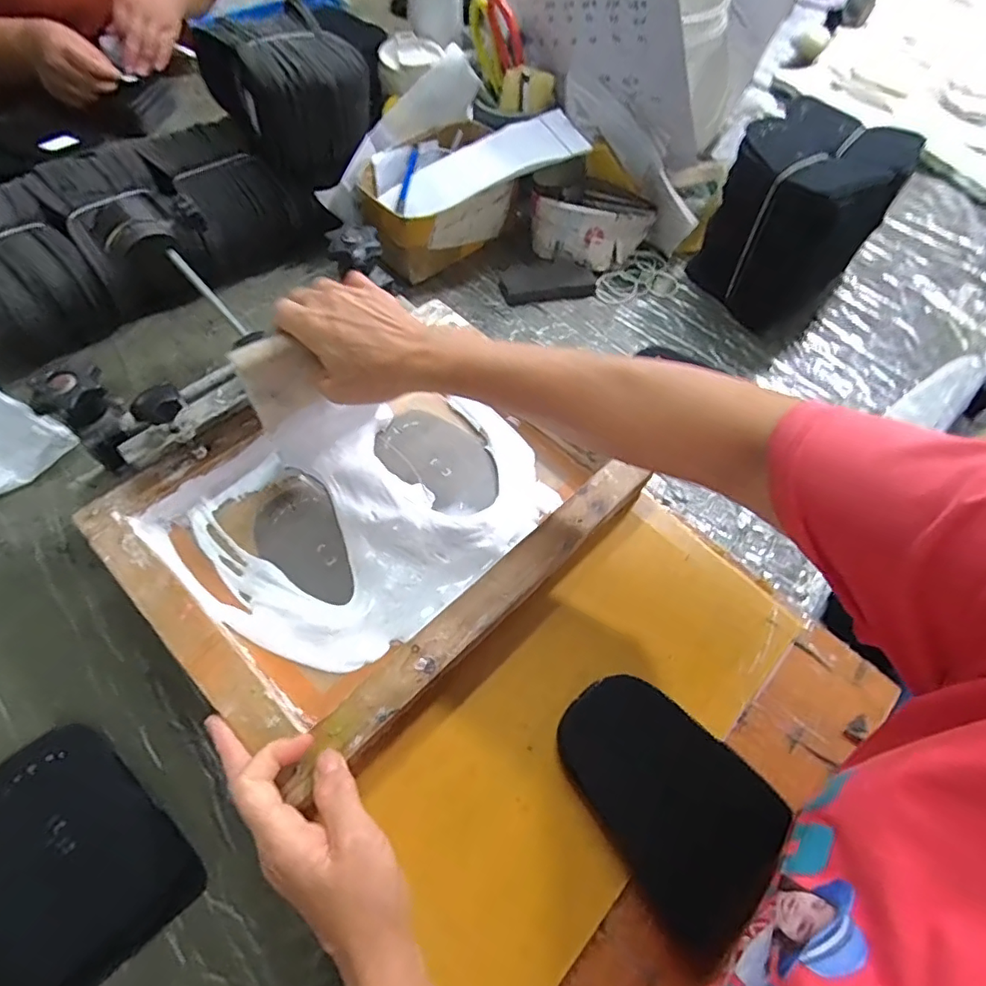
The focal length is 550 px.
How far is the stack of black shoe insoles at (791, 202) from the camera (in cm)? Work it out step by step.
Opposite edges: (852, 116), (728, 313)
Physical span ≈ 26.4 cm
Span in pixels = sqrt((852 - 728)^2 + (313 - 116)^2) = 233 px
Distance = focal length * physical span / span in pixels = 550 * 26.4 / 233 = 62.3 cm
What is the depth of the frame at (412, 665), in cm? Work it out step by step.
Opposite edges: (232, 731), (543, 431)
Physical span ≈ 33.9 cm
Span in pixels = sqrt((543 - 232)^2 + (731 - 431)^2) = 432 px
Distance = focal length * physical span / span in pixels = 550 * 33.9 / 432 = 43.2 cm
